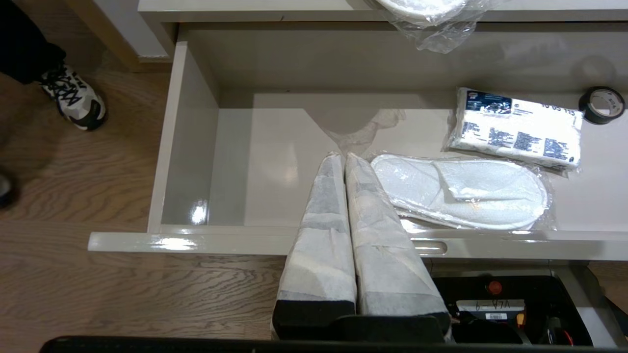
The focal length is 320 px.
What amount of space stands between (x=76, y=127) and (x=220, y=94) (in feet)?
2.69

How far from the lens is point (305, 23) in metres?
0.41

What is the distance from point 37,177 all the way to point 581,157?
1478 mm

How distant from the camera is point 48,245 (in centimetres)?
100.4

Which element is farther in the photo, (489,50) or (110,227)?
(110,227)

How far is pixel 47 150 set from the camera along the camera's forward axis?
1070 millimetres

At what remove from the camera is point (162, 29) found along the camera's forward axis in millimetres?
406

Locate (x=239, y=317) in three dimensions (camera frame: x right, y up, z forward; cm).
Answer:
(-20.7, -37.4, 87.0)

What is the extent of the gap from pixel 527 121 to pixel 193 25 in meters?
0.52

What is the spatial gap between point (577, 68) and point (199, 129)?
59.4 centimetres

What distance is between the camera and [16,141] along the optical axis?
1.09 meters

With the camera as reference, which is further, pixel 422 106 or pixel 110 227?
pixel 110 227

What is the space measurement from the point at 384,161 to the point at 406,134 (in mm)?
85

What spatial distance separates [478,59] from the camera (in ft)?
1.54

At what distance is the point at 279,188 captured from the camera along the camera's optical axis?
53.5cm

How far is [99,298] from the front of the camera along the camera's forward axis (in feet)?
3.04

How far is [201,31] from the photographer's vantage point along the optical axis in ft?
1.39

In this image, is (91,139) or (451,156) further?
(91,139)

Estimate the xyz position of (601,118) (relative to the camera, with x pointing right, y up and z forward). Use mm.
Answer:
(492, 109, 537)

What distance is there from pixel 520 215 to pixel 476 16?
291 millimetres

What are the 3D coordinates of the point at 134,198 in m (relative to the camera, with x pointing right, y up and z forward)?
(-0.570, -0.053, 0.999)
